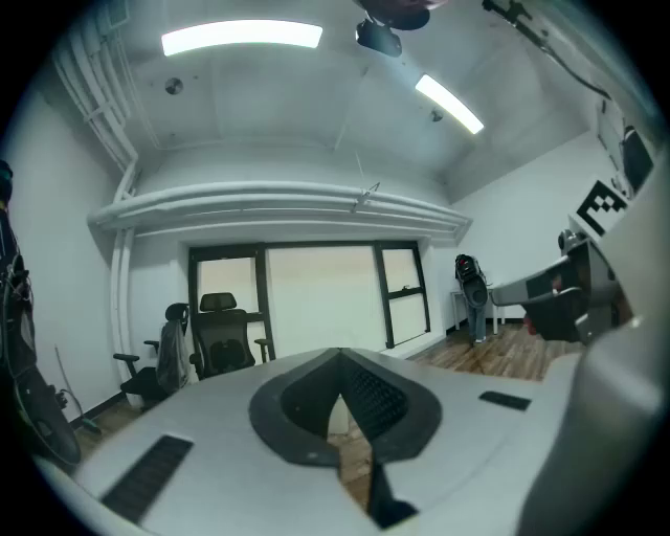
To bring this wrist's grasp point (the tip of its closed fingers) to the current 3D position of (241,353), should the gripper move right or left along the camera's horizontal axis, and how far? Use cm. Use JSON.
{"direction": "left", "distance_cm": 92.6}

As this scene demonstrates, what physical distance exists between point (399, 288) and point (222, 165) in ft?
10.258

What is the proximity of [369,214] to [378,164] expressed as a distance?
1077mm

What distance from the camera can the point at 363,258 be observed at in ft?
8.071

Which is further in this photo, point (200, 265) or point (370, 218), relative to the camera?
point (370, 218)

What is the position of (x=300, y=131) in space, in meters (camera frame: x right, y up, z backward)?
(-0.516, 1.953, -1.808)

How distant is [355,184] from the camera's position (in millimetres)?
2092

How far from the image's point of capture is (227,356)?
3.836 feet

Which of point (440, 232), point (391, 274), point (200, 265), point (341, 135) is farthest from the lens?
point (440, 232)

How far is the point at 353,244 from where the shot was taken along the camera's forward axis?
2417 mm

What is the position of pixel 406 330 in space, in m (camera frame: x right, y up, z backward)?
(1.193, -1.074, -2.480)

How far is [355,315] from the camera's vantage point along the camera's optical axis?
2.226m

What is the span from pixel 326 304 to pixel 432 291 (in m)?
1.928

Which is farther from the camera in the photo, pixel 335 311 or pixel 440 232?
pixel 440 232

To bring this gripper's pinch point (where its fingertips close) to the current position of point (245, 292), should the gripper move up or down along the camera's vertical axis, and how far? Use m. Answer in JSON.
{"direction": "down", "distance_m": 0.252}

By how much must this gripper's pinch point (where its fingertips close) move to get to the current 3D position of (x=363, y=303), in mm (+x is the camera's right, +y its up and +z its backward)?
(390, -475, -2202)

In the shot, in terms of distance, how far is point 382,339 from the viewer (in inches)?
90.67

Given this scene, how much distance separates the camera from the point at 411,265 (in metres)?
2.758

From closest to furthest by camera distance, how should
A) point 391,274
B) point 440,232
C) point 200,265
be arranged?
point 200,265
point 391,274
point 440,232

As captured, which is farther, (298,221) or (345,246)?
(345,246)

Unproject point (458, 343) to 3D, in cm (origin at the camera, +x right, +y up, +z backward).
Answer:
(187.8, -118.6, -196.2)

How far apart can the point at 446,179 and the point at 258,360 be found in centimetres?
499.5

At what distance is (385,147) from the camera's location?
88.95 inches

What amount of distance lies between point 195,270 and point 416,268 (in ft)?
11.377

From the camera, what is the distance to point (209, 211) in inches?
51.96

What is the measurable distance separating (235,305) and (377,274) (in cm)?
201.0

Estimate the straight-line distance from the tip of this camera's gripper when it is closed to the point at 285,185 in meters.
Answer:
1.490
